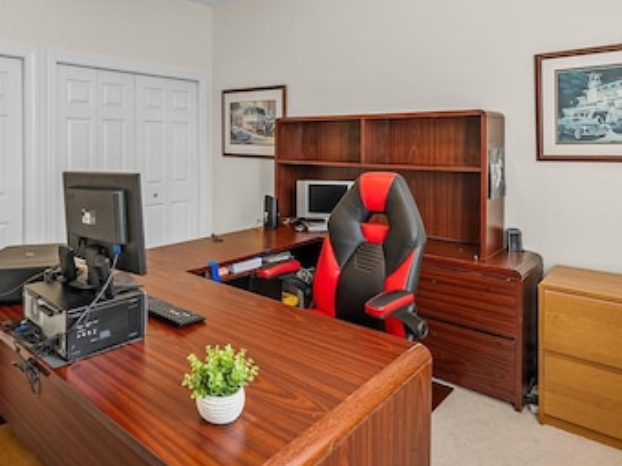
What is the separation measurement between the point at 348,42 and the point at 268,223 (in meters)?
1.55

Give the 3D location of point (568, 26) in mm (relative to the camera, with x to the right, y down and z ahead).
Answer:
(1444, -1205, 2868)

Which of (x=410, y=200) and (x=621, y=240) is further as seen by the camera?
(x=621, y=240)

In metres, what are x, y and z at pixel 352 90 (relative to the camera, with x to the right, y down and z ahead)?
(0.30, -1.14, 3.76)

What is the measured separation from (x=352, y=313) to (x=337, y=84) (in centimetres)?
209

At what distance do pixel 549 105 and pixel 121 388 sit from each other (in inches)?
110

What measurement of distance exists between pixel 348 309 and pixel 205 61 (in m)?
3.17

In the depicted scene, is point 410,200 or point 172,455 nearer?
point 172,455

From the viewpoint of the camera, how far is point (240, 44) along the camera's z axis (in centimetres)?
434

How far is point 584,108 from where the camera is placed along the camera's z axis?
9.50 ft

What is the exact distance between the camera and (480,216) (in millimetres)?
3053

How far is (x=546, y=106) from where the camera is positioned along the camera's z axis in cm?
300

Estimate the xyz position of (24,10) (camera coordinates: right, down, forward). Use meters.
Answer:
(-2.09, -1.62, 3.07)

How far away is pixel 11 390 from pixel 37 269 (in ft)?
1.61

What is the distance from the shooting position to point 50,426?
5.49 feet

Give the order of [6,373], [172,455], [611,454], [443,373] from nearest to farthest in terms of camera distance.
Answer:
1. [172,455]
2. [6,373]
3. [611,454]
4. [443,373]

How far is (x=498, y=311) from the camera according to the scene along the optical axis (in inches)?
112

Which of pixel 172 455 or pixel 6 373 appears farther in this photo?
pixel 6 373

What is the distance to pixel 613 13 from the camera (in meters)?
2.74

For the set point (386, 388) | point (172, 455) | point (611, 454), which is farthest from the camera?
point (611, 454)

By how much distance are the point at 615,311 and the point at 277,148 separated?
2296 mm

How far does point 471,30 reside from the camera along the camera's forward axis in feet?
10.4

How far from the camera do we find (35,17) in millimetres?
3146
